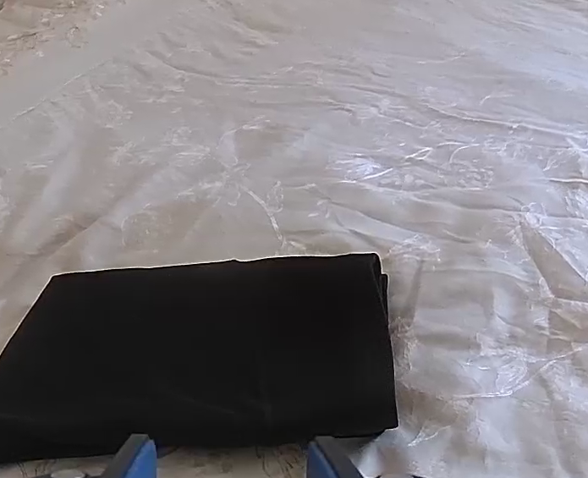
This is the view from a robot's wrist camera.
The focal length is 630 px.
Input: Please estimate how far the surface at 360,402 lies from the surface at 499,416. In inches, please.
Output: ~3.8 inches
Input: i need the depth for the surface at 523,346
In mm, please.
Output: Around 427 millimeters.
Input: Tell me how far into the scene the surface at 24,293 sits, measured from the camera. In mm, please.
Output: 532 millimeters from the camera.
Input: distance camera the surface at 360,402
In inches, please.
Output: It's about 14.8 inches away.
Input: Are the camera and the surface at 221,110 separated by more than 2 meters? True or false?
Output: False
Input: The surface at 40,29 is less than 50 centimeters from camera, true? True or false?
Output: False
